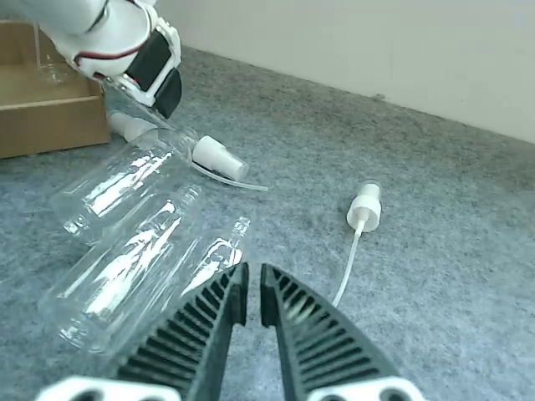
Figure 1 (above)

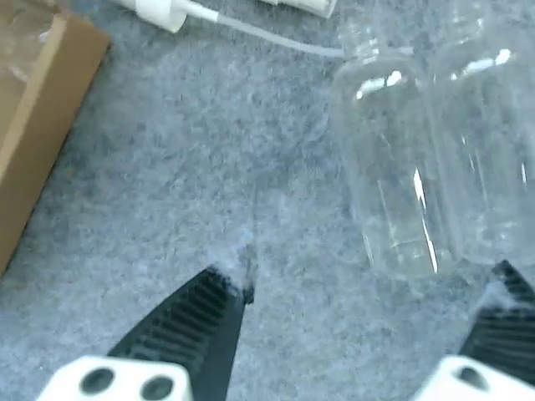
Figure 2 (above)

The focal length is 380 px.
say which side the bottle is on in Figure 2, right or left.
Right
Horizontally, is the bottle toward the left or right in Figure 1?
Left
